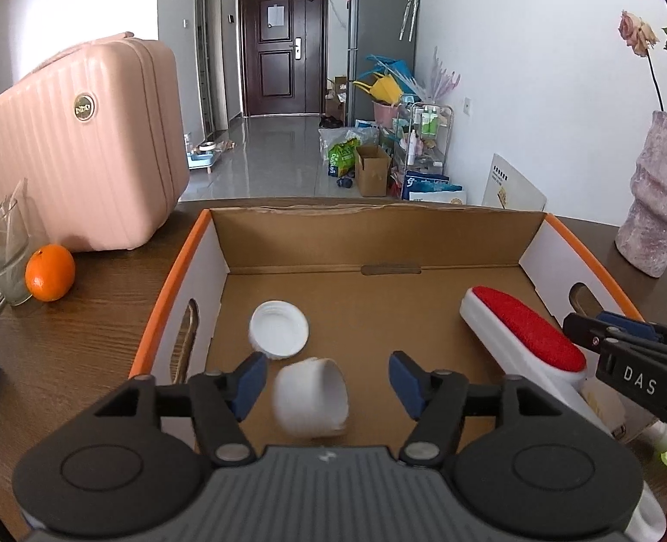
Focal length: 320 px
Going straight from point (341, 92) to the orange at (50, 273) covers 3660 mm.
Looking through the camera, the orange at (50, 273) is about 237 mm away.
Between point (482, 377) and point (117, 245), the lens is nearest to point (482, 377).
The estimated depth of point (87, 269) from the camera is 299 mm.
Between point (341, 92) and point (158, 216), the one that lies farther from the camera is point (341, 92).
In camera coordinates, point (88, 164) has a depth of 239 mm.
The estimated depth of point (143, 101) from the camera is 245 mm.
